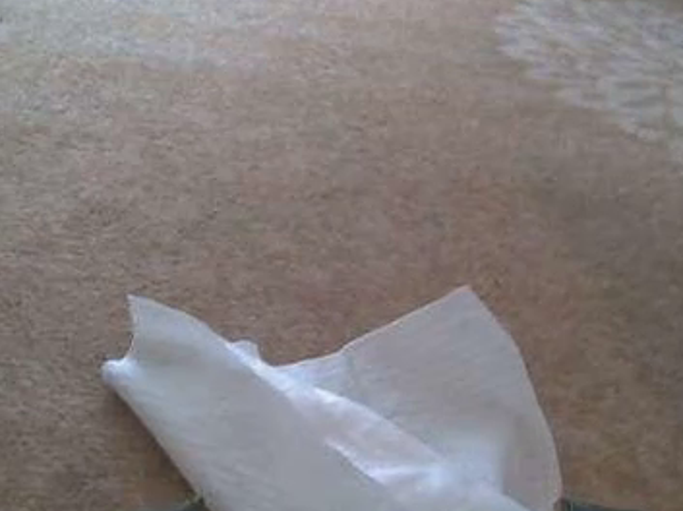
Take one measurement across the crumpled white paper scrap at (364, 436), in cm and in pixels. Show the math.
Actual size ~ 13.6 cm
Opposite edges: (157, 442), (550, 431)
Size in the image = sqrt((550 - 157)**2 + (442 - 431)**2) = 393 px
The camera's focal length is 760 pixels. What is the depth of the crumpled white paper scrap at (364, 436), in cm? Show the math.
Distance = focal length * actual size / size in the image = 760 * 13.6 / 393 = 26.3 cm
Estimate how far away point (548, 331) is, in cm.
32.8
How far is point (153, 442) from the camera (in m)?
0.25
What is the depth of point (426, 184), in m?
0.41
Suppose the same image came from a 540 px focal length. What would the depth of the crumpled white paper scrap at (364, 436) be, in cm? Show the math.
Distance = focal length * actual size / size in the image = 540 * 13.6 / 393 = 18.7 cm
